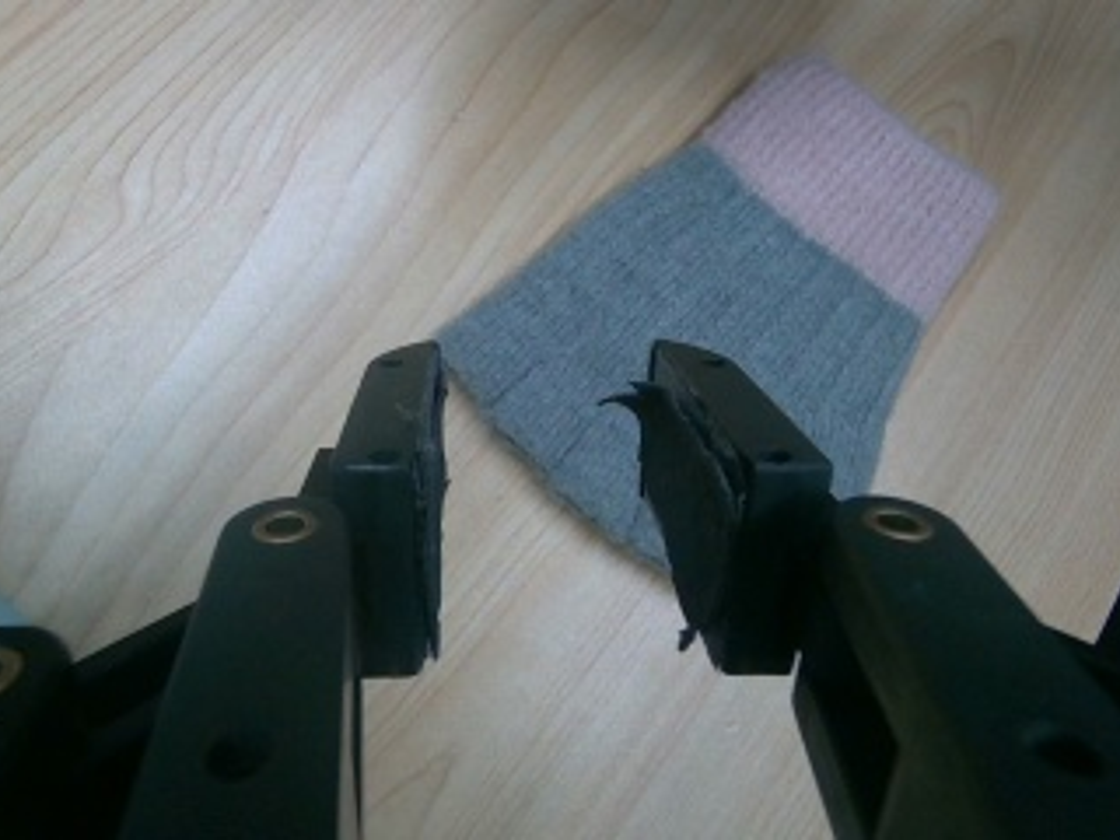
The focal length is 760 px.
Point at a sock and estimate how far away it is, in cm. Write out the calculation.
Position in the image: (778, 250)
Edges: (641, 181), (872, 470)
Size in the image = √((872 - 641)² + (470 - 181)²) = 370 px
Real size ≈ 10.3 cm
Distance from the camera = focal length · real size / size in the image = 760 · 10.3 / 370 = 21.2 cm
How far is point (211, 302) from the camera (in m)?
0.194
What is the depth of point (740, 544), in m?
0.079
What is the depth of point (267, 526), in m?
0.075
